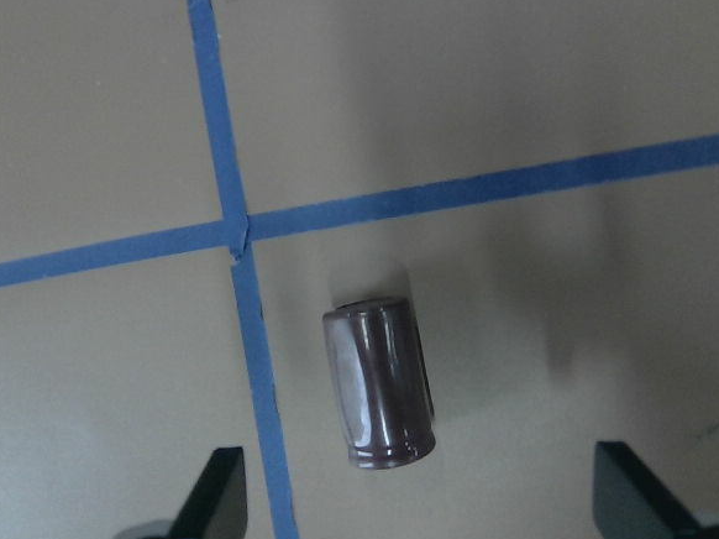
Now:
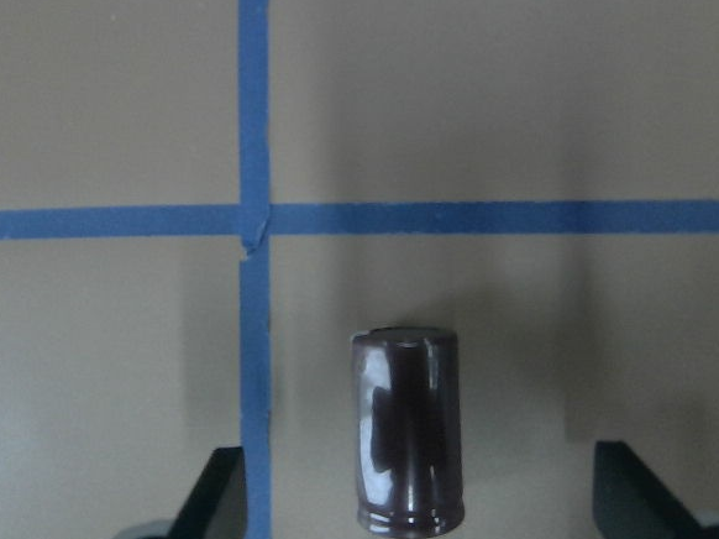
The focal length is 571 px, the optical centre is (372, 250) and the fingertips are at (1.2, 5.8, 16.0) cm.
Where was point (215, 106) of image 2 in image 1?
[190, 142]
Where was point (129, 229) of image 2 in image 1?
[139, 254]
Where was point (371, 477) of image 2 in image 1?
[353, 424]
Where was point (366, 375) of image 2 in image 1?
[336, 344]
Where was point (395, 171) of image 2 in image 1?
[344, 171]
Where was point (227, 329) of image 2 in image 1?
[230, 323]
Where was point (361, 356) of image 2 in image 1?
[331, 329]
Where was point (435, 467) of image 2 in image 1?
[401, 408]
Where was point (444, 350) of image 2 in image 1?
[395, 314]
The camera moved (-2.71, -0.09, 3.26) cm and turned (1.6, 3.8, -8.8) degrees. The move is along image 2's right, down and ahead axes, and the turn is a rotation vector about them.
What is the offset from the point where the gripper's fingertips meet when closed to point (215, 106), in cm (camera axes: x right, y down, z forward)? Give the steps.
Same point in image 1: (190, 142)
Lens distortion: small
Corrected for the turn = (190, 142) rotated by (-1.6, -3.8, 8.8) degrees = (167, 126)
Shift in x = 167 - 215 = -48 px
Pixels from centre = 167 - 372 = -205 px
Depth = (focal length * move right - pixels from centre * move ahead) / shift = (571 * (-2.71) - (-205) * 3.26) / (-48) = (-1547.41 - (-668.3)) / (-48) = -879.11 / (-48) = 18.3 cm
Right of the camera = (x - centre x) * depth / focal length = (215 - 372) * 18.3 / 571 = -5.0 cm
Down from the camera = (y - centre y) * depth / focal length = (106 - 250) * 18.3 / 571 = -4.6 cm
From the fingertips = (right, down, depth) - fingertips = (-5.0, -4.6, 18.3) - (1.2, 5.8, 16.0) = (-6.2, -10.4, 2.3) cm
Between the fingers? no
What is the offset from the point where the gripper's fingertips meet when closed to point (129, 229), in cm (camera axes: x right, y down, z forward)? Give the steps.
Same point in image 1: (139, 254)
Lens distortion: small
Corrected for the turn = (139, 254) rotated by (-1.6, -3.8, 8.8) degrees = (95, 231)
Shift in x = 95 - 129 = -34 px
Pixels from centre = 95 - 372 = -277 px
Depth = (focal length * move right - pixels from centre * move ahead) / shift = (571 * (-2.71) - (-277) * 3.26) / (-34) = (-1547.41 - (-903.02)) / (-34) = -644.39 / (-34) = 19.0 cm
Right of the camera = (x - centre x) * depth / focal length = (129 - 372) * 19.0 / 571 = -8.1 cm
Down from the camera = (y - centre y) * depth / focal length = (229 - 250) * 19.0 / 571 = -0.7 cm
From the fingertips = (right, down, depth) - fingertips = (-8.1, -0.7, 19.0) - (1.2, 5.8, 16.0) = (-9.3, -6.5, 3.0) cm
Between the fingers? no
